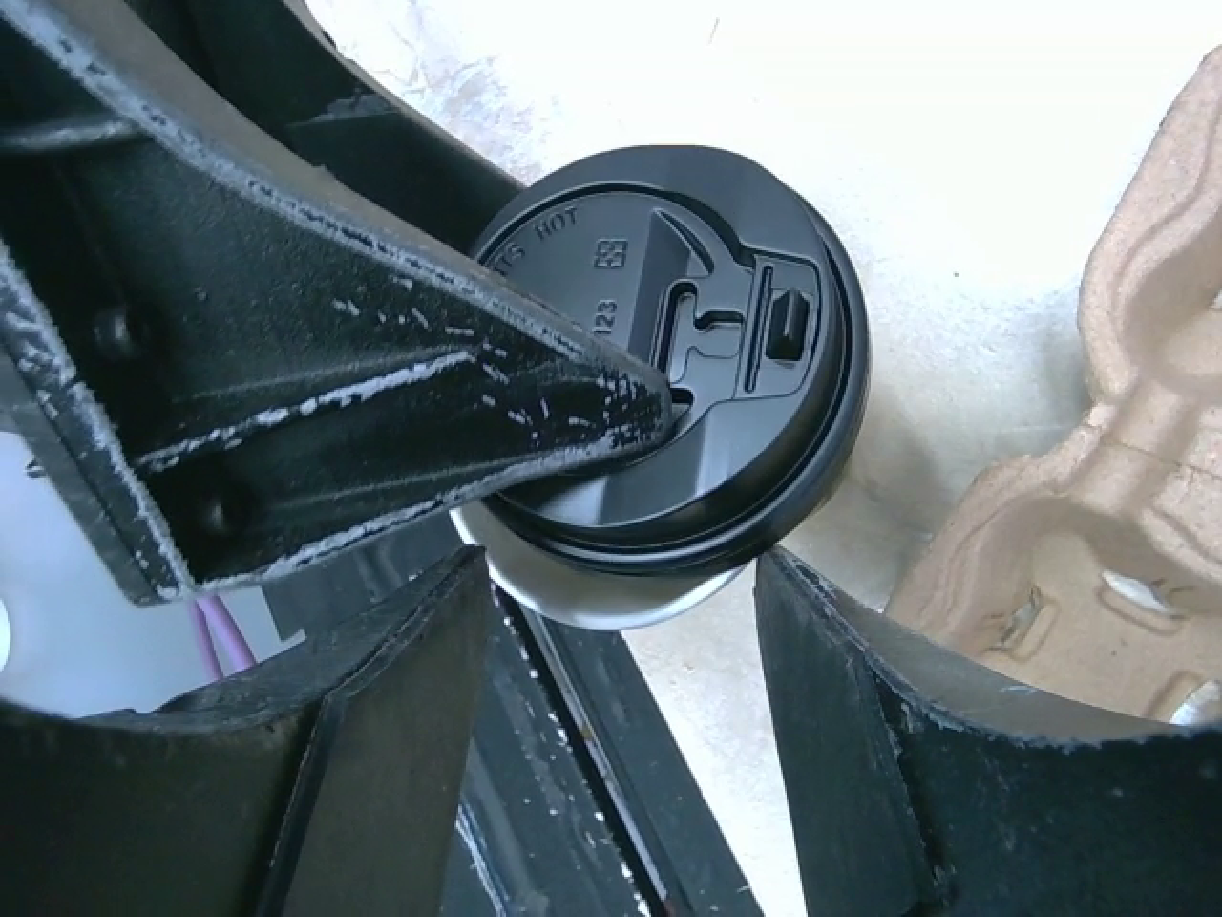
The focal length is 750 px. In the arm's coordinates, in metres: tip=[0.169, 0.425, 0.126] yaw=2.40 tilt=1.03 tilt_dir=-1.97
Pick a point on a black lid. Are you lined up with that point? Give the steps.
Black lid: at (673, 249)
Where the gripper would land, going straight down: (619, 560)
Offset right in the picture ≈ 0.016 m
Offset up in the picture ≈ 0.058 m
Picture right, in the arm's axes = (cos(yaw), sin(yaw)) = (cos(2.40), sin(2.40)) = (-0.737, 0.675)
Picture up, in the arm's axes = (-sin(yaw), cos(yaw)) = (-0.675, -0.737)
Move = offset right × picture right + offset up × picture up = 0.016 × (-0.737, 0.675) + 0.058 × (-0.675, -0.737) = (-0.051, -0.032) m
New position = tip + move = (0.169, 0.425) + (-0.051, -0.032) = (0.118, 0.393) m
Distance to move = √((-0.051)² + (-0.032)²) = 0.060 m
Lined up (within 0.02 m)? 0.060 ≥ 0.02, so no
